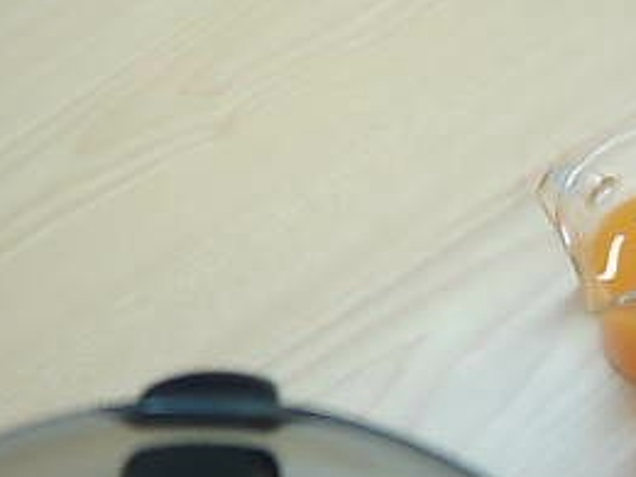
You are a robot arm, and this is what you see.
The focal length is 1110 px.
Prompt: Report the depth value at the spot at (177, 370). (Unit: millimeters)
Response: 388

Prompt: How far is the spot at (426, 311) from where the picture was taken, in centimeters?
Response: 37.1

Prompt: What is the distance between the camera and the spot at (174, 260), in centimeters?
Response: 41.9

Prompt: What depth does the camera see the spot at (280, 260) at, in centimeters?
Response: 40.3

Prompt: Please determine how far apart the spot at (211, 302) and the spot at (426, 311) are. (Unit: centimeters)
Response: 8.1

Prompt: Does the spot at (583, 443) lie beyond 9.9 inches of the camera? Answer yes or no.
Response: yes

